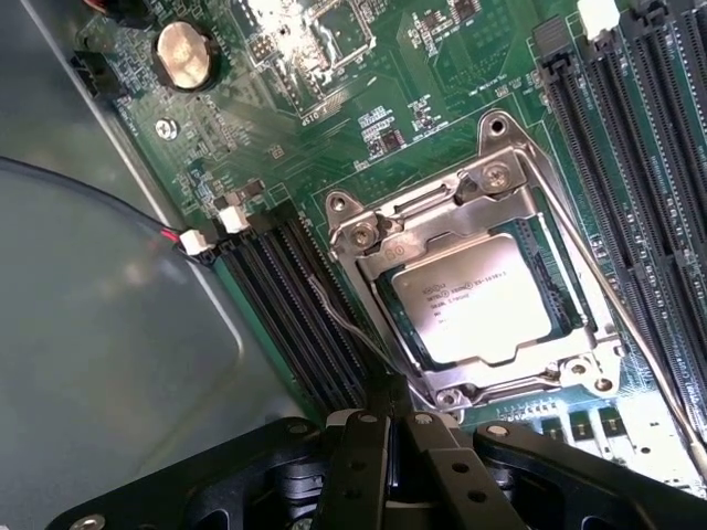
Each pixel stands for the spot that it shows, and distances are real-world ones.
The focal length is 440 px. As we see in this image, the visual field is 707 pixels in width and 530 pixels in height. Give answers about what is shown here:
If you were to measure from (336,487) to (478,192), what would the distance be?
93 mm

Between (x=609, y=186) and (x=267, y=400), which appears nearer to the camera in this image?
(x=609, y=186)

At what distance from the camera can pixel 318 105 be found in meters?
0.141

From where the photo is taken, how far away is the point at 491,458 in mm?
100

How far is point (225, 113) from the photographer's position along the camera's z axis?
5.95 inches

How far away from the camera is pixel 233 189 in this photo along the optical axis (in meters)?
0.162

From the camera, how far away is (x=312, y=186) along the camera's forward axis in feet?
0.501

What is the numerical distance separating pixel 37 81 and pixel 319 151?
96 millimetres

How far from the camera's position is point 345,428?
0.105m

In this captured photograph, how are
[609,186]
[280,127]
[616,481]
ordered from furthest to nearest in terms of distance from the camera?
[280,127] → [609,186] → [616,481]

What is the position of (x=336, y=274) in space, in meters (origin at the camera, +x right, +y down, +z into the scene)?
(-0.006, 0.002, 0.163)

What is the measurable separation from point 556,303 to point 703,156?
55mm

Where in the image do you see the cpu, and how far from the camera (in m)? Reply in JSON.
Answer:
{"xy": [487, 304], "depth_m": 0.142}

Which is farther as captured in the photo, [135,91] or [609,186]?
[135,91]

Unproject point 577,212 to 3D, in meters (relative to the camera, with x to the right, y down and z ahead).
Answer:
(0.067, -0.017, 0.129)

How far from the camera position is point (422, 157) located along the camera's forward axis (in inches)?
5.41

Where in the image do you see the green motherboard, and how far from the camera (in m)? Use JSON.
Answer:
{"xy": [363, 123], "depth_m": 0.139}

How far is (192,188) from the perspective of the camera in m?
0.168
